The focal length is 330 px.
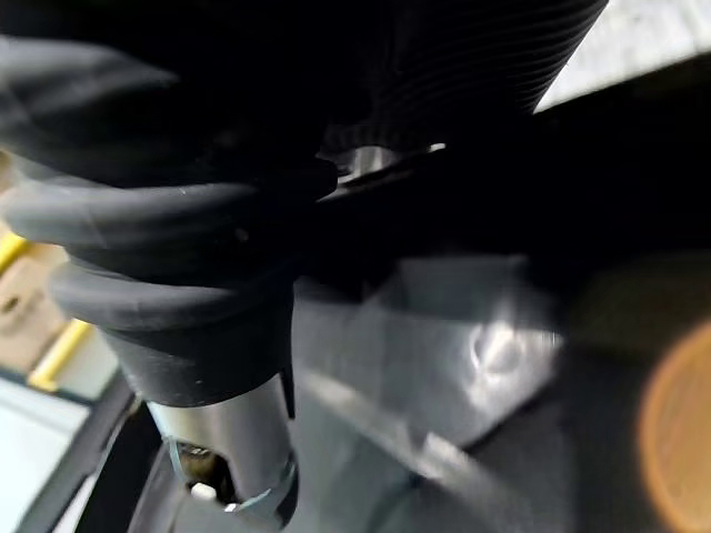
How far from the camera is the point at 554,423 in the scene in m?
0.128

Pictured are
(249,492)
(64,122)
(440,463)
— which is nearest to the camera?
(64,122)

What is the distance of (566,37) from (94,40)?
22.2 cm

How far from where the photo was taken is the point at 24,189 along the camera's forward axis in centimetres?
5.7

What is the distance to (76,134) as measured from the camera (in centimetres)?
5.7

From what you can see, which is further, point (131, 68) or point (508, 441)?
point (508, 441)

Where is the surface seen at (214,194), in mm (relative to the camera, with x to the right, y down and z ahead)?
(-25, -16, 63)

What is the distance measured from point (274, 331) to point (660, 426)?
0.127 meters

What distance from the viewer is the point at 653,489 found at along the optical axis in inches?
4.10

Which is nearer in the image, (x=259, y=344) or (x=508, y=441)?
(x=259, y=344)

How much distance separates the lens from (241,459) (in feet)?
0.273

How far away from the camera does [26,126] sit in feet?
0.185

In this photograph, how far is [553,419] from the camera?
12.9 centimetres

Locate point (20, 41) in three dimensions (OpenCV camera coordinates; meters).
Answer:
(-0.074, -0.054, 0.073)

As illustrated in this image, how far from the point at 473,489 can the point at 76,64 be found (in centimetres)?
18.1

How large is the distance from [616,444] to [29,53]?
0.648 ft

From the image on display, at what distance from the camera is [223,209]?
61 mm

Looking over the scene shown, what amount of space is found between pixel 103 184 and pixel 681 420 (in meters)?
0.191

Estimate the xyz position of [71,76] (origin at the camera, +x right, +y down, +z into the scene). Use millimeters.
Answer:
(-55, -41, 67)

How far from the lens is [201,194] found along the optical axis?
0.063 metres

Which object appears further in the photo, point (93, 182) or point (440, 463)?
point (440, 463)

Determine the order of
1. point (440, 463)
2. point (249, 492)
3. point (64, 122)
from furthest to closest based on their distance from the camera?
point (440, 463), point (249, 492), point (64, 122)
